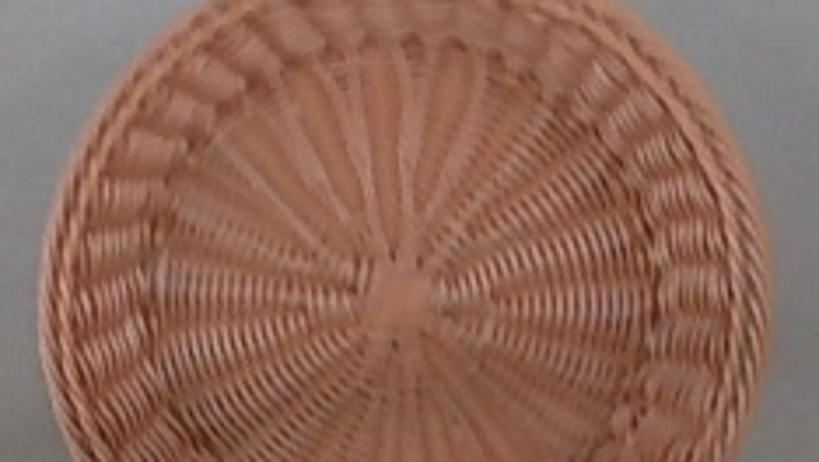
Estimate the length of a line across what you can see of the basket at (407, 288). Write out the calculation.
Real span ≈ 29.0 cm
Opposite edges: (43, 297), (768, 297)
Span in pixels = 768 - 43 = 725 px
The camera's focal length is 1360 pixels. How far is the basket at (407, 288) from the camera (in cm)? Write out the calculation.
Depth = focal length * real span / span in pixels = 1360 * 29.0 / 725 = 54.4 cm
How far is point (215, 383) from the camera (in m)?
0.599
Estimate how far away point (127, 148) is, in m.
0.552
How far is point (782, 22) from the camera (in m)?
0.579
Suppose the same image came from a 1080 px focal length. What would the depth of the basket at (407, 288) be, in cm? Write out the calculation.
Depth = focal length * real span / span in pixels = 1080 * 29.0 / 725 = 43.2 cm
